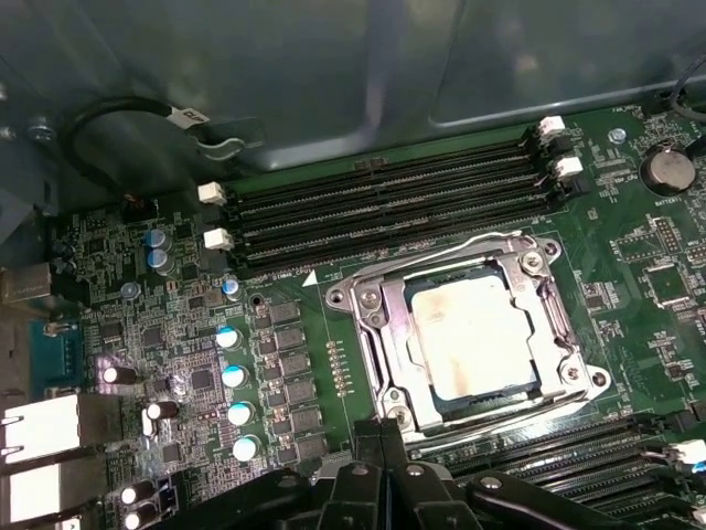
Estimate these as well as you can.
- Farther one, the motherboard at column 277, row 320 or the point at column 400, row 488?
= motherboard at column 277, row 320
- Say whether the cpu cover at column 381, row 332 is located less than 290 mm from the camera that shot this.
= Yes.
- If I'm looking through this camera, how far away is the point at column 146, row 466 in millimetres? Just the number.
= 160
